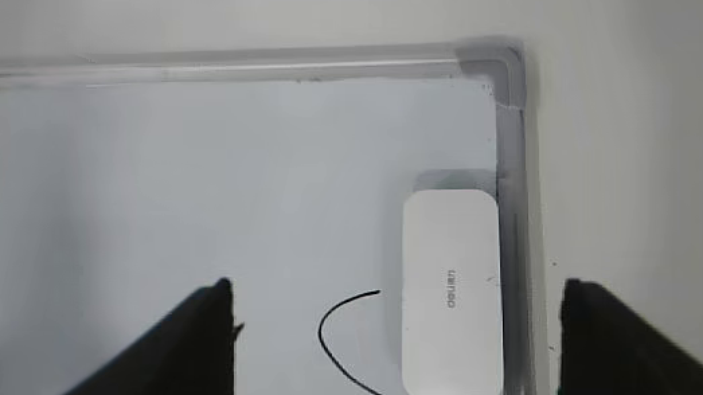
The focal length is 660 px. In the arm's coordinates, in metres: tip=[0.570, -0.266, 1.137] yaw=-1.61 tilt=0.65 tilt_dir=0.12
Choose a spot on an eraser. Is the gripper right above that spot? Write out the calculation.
Eraser: pixel (450, 296)
Going straight down, the gripper lands at: (444, 331)
Gap right in the picture ≈ 0.005 m
Gap up in the picture ≈ 0.021 m
Picture right, in the arm's axes = (cos(yaw), sin(yaw)) = (cos(-1.61), sin(-1.61)) = (-0.039, -0.999)
Picture up, in the arm's axes = (-sin(yaw), cos(yaw)) = (0.999, -0.039)
Move = gap right × picture right + gap up × picture up = 0.005 × (-0.039, -0.999) + 0.021 × (0.999, -0.039) = (0.021, -0.006) m
Goal = tip + move = (0.570, -0.266) + (0.021, -0.006) = (0.591, -0.272) m
Length of the move = √(0.021² + (-0.006)²) = 0.022 m
Lined up (within 0.02 m)? 0.022 ≥ 0.02, so no
